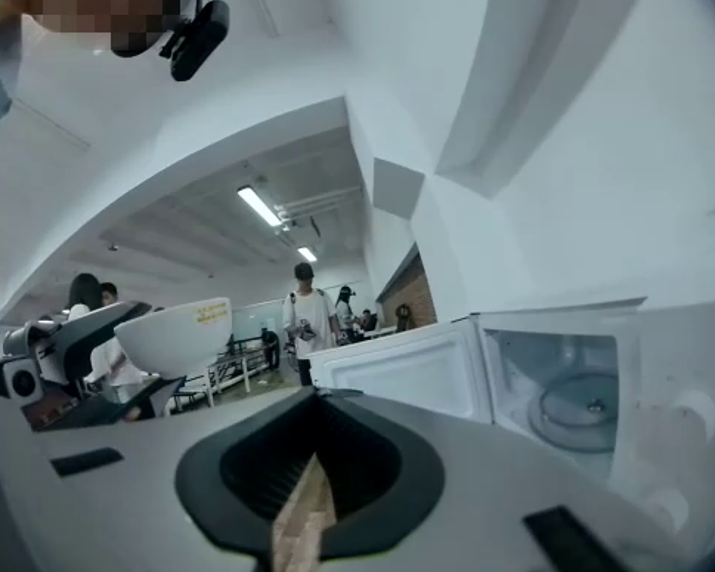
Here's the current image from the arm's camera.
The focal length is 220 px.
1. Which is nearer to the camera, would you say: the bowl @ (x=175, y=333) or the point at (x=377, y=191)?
bowl @ (x=175, y=333)
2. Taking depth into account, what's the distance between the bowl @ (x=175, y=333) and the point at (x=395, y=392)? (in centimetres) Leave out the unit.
41.1
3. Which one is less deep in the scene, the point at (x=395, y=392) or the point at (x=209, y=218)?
point at (x=395, y=392)
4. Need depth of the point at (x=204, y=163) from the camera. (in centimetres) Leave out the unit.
99.8
